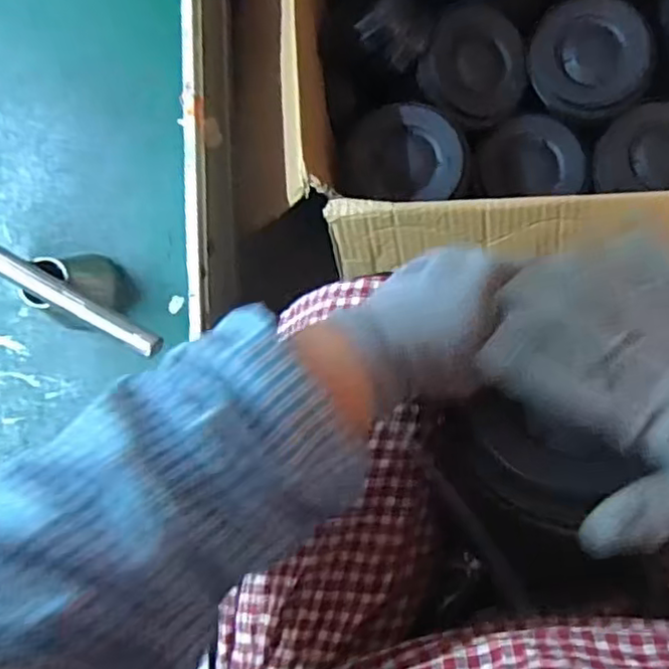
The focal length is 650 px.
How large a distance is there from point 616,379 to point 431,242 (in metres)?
0.295

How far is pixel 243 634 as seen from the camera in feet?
1.374

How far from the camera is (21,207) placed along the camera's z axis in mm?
584

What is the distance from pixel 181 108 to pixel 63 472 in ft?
1.210

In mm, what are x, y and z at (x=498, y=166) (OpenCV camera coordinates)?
(174, -177, 662)

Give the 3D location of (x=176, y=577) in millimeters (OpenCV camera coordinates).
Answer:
(-58, 93, 268)

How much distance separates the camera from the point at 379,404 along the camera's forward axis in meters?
0.308

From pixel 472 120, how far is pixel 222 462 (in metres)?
0.499

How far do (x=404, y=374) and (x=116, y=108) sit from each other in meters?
0.395

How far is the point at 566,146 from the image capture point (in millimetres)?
643

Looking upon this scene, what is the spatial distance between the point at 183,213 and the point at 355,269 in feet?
0.497

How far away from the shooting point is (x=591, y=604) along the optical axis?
357 millimetres

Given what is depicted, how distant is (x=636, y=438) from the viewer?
0.278 m

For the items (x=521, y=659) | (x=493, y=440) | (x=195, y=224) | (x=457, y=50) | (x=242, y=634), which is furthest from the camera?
(x=457, y=50)

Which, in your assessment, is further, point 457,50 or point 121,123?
point 457,50

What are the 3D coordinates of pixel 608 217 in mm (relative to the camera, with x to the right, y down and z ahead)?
(225, -96, 504)

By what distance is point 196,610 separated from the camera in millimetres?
273

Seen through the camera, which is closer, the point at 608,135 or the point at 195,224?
the point at 195,224

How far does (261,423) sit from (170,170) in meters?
0.338

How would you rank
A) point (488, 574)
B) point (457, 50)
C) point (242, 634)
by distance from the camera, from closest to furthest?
point (488, 574) → point (242, 634) → point (457, 50)

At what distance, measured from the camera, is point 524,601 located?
1.202ft

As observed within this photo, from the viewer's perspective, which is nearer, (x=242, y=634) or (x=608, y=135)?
(x=242, y=634)

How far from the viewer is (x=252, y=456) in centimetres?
27.7
